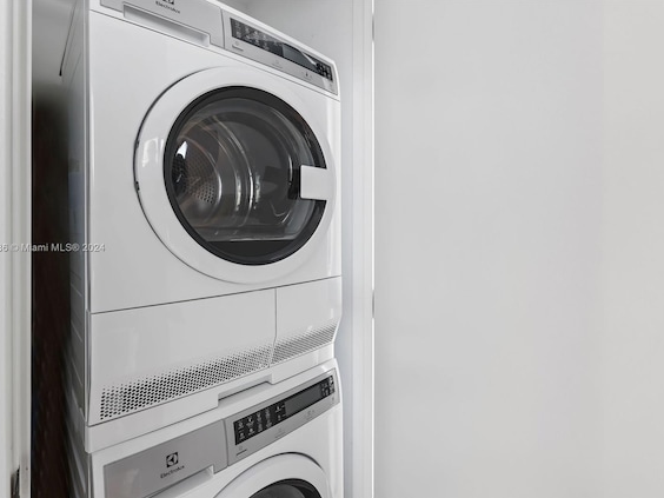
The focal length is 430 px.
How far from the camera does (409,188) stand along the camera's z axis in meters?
1.47

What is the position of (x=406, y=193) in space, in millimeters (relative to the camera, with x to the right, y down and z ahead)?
(253, -188, 1476)

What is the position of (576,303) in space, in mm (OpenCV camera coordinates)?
(689, 153, 1230)

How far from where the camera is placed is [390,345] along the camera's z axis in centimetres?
153

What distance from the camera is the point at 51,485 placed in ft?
3.76

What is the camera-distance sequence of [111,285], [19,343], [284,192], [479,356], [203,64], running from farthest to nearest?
[479,356]
[284,192]
[203,64]
[111,285]
[19,343]

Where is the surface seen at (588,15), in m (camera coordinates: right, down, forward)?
(0.70, -0.64, 1.19)

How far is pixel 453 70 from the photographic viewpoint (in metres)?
1.39

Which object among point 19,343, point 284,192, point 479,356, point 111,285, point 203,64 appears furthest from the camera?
point 479,356

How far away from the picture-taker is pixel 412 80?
57.3 inches

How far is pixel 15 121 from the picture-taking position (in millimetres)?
603

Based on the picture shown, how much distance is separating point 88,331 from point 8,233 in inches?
9.7

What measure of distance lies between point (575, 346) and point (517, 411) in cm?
27

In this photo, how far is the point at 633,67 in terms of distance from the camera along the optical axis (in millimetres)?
1137

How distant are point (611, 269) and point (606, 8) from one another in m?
0.70

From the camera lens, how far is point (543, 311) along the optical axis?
128 centimetres

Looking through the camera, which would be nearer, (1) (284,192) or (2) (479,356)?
(1) (284,192)

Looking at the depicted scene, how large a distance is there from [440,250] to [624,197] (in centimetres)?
52

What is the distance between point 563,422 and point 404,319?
547 millimetres

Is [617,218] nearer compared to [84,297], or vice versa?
[84,297]

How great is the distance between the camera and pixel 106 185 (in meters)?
0.78

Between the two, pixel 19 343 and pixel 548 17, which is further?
pixel 548 17

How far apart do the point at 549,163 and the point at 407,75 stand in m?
0.54
